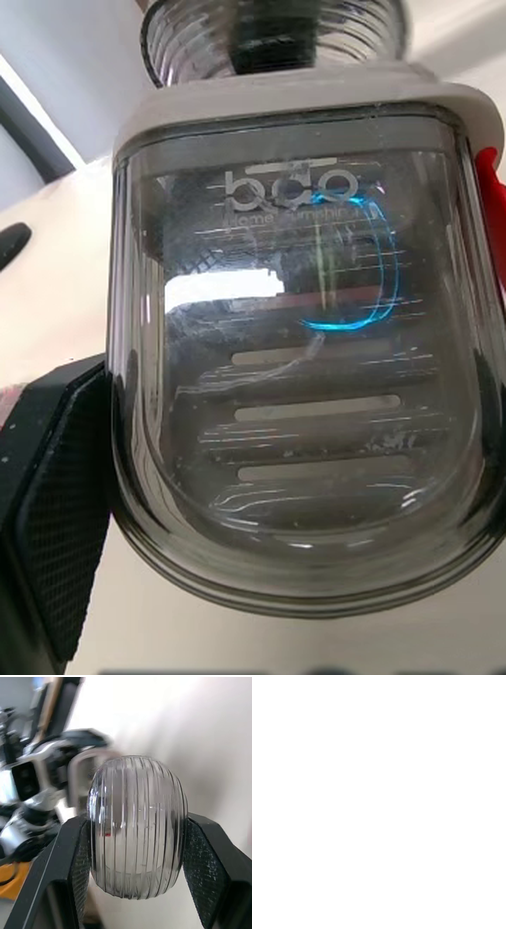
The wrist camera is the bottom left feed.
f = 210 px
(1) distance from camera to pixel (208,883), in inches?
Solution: 2.7 inches.
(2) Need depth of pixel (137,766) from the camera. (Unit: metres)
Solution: 0.090 metres.
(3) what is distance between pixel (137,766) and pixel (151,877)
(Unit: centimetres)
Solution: 4.7 centimetres.
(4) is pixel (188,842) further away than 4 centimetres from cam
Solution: Yes.
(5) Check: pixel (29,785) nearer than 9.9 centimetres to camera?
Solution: No.
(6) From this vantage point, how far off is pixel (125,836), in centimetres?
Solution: 8.0 centimetres.
